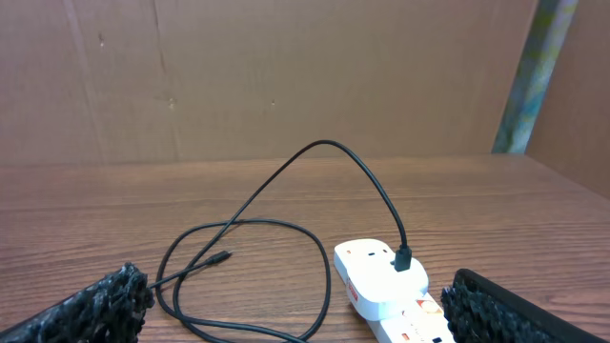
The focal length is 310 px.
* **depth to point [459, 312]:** 0.090m
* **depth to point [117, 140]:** 0.599m
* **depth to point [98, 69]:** 0.544m
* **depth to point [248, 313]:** 0.301m
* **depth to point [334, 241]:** 0.402m
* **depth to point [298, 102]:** 0.597m
